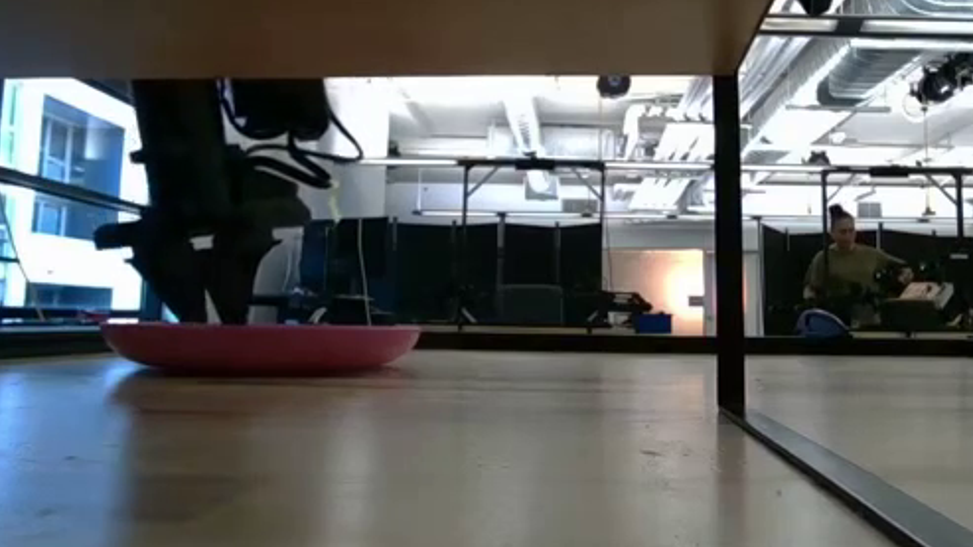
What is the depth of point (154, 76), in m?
0.457
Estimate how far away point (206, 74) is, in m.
0.476
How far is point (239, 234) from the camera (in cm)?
43.1
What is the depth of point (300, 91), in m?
0.508
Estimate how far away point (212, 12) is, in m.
0.469
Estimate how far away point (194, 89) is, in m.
0.468
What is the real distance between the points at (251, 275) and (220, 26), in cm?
18.4
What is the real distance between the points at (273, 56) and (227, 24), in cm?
4.6
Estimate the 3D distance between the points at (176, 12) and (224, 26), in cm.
3.0
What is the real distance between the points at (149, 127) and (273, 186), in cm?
9.5
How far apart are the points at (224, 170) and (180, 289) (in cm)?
10.0
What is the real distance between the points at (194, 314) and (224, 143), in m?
0.136
